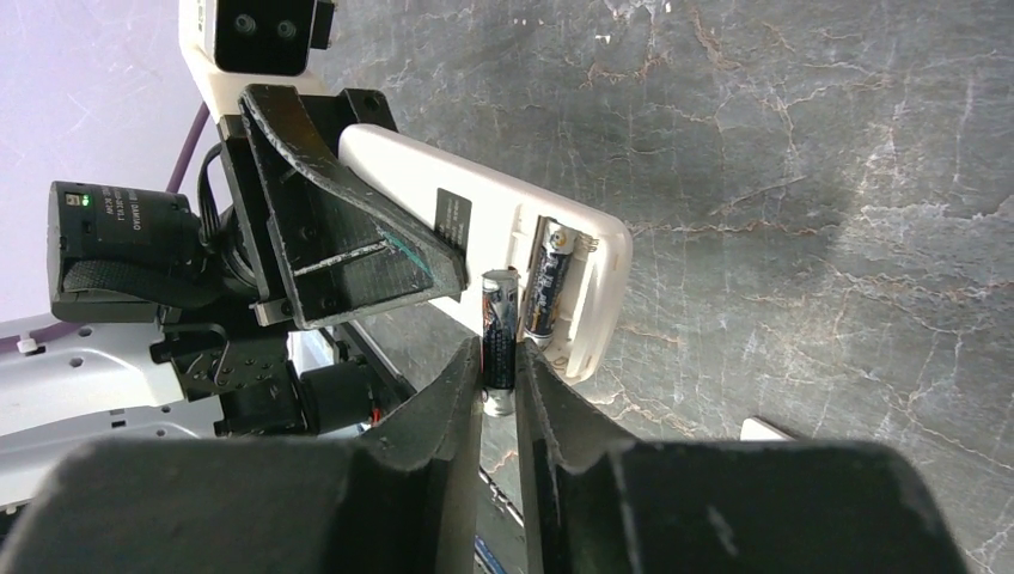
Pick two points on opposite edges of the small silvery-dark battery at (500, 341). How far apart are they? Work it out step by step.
True size ≈ 4.0 cm
Opposite edges: (500, 270), (500, 416)
Size in pixels = 416 - 270 = 146 px
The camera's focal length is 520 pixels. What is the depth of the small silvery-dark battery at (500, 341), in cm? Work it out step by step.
Distance = focal length * true size / size in pixels = 520 * 4.0 / 146 = 14.2 cm
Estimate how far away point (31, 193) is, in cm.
54.4
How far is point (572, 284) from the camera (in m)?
0.151
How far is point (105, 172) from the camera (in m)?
0.573
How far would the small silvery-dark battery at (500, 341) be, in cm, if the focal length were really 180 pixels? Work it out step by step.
Distance = focal length * true size / size in pixels = 180 * 4.0 / 146 = 4.9 cm
